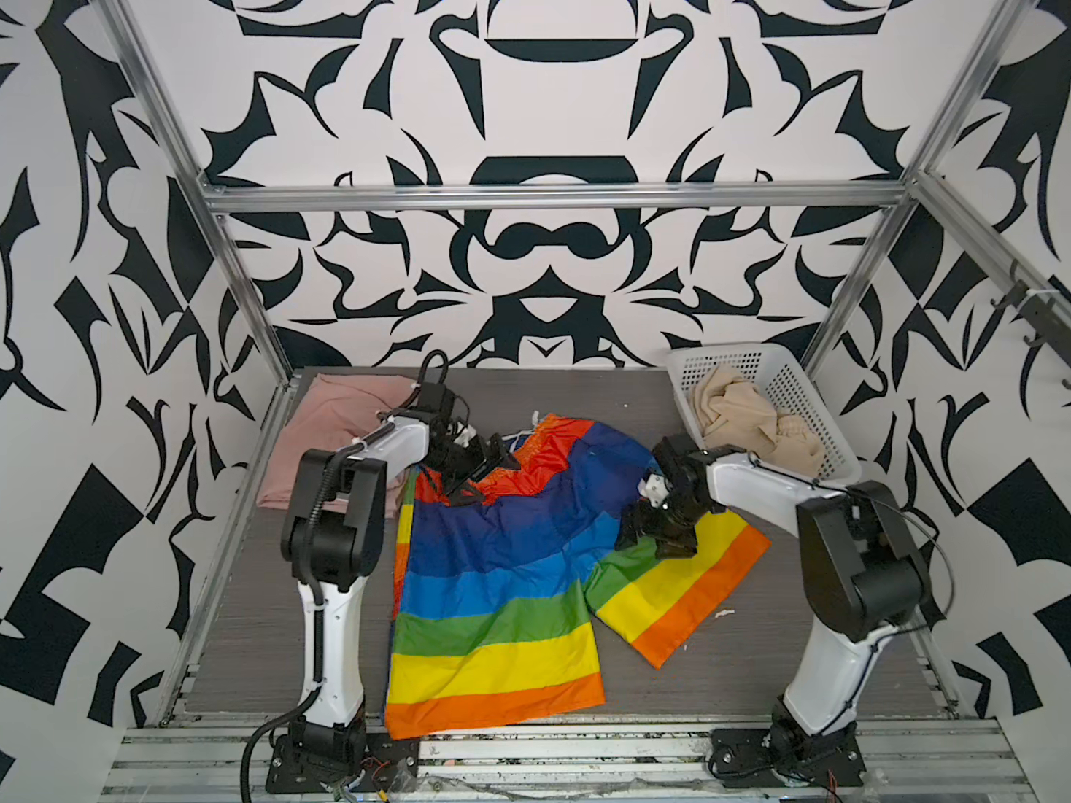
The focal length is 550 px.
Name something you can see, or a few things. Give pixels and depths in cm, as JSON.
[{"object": "aluminium frame", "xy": [651, 763], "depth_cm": 76.5}]
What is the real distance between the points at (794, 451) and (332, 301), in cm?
95.1
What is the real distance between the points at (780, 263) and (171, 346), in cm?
111.4
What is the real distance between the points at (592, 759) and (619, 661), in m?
0.143
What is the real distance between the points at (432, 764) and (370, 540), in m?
0.384
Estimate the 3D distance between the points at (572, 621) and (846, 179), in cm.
88.3
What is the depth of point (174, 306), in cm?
91.6
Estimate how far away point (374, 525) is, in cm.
60.5
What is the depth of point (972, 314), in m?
0.837
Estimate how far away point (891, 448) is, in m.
1.013
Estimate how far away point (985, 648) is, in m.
0.809
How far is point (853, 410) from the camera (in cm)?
113.6
